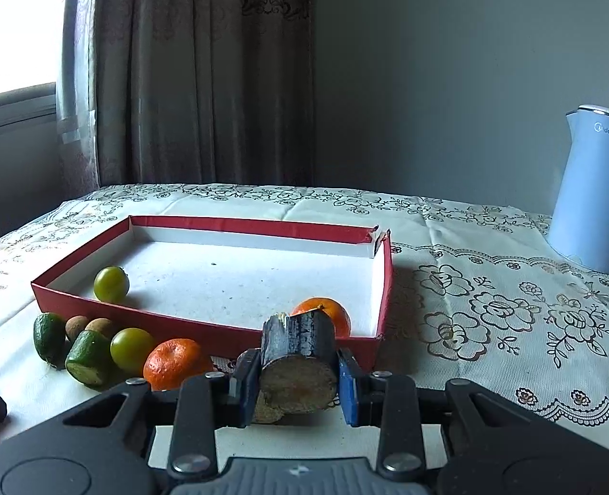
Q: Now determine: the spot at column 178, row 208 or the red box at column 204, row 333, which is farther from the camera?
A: the spot at column 178, row 208
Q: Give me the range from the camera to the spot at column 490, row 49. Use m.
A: 0.873 m
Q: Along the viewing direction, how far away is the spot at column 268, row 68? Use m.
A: 1.125 m
